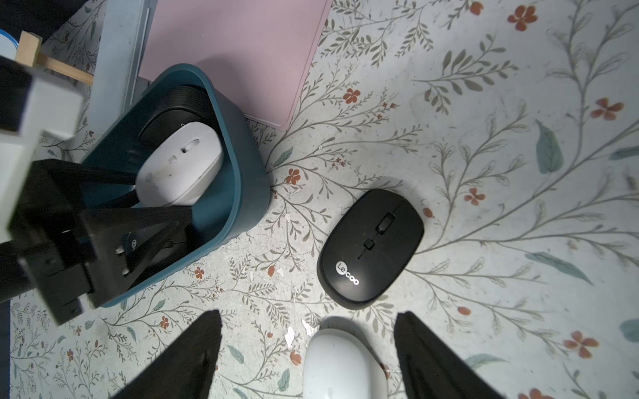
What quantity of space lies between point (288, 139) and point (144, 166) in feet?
0.44

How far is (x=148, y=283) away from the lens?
19.1cm

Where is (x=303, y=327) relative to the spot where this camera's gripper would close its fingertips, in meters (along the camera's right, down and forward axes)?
(-0.007, 0.068, 0.122)

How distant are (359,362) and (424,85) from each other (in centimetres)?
21.5

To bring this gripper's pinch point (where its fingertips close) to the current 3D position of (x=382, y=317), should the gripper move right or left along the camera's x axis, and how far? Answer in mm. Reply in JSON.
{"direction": "right", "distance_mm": 62}

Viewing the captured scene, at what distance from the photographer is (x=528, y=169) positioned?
0.16m

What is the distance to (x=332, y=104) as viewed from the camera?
21.6cm

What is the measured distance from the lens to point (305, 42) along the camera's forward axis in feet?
0.75

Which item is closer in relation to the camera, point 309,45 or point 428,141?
point 428,141

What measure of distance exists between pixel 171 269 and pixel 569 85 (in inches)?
12.63

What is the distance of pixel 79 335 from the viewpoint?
36.7 centimetres

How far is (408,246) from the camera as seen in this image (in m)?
0.17

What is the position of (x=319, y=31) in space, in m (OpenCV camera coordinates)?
(0.010, -0.153, 0.223)

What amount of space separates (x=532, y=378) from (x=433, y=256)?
90 mm

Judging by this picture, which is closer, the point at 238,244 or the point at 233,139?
the point at 233,139

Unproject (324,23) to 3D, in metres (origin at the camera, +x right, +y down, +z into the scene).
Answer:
(0.015, -0.159, 0.222)

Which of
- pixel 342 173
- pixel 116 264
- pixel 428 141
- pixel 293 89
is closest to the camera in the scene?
pixel 116 264

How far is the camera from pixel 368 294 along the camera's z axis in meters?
0.17

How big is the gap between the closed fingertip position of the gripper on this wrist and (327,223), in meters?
0.12

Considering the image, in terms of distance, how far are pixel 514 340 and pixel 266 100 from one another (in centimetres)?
28.2

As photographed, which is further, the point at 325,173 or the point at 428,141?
the point at 325,173

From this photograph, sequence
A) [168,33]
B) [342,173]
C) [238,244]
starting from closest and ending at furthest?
1. [342,173]
2. [238,244]
3. [168,33]

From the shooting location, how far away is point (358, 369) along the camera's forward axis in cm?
17.5

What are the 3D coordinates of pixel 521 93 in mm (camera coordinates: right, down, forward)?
(151, -67, 160)

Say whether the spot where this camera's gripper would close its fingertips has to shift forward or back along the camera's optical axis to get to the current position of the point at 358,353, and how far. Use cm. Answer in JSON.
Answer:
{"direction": "forward", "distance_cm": 8.5}

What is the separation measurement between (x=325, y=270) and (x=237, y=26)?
266 millimetres

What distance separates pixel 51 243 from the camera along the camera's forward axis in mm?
134
